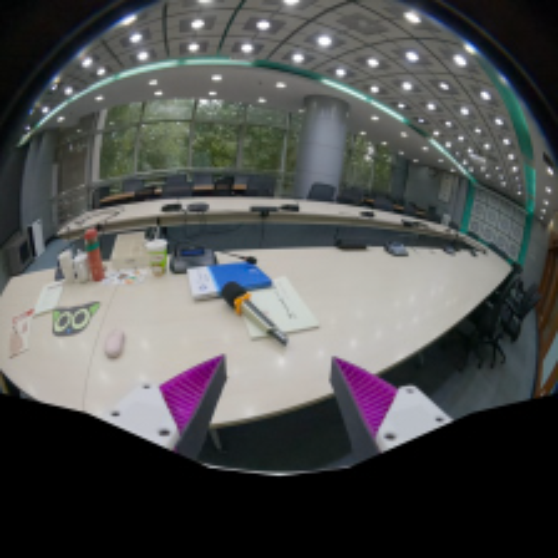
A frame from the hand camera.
<question>Pick the farther one: the long white table at 374,300 or the small pale pink mouse at 113,342. Tell me briefly.</question>
<answer>the long white table</answer>
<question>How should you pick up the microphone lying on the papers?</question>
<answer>Gently, by its handle</answer>
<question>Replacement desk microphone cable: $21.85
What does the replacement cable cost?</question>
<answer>$21.85</answer>
<question>quick q: the spot at pixel 449,372 under 9.6 ft from the cam? Yes or no?</question>
<answer>yes</answer>
<question>Depth to the spot at pixel 325,148, please. Give it in feet. Roughly is fine. Tell me briefly.</question>
<answer>12 ft.</answer>
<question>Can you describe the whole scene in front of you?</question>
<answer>You are in a large meeting room with long pale tables, dark chairs and many small ceiling lights. The nearest table holds various items, including bottles, papers and a microphone. Tall windows at the back look out on green trees.</answer>
<question>In the actual world, the small pale pink mouse at 113,342 is how far from the spot at pixel 295,123 in feet? Roughly is fine. Tell me briefly.</question>
<answer>It's about 21 ft.</answer>
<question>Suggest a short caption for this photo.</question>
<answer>Gripper facing a cluttered conference table</answer>
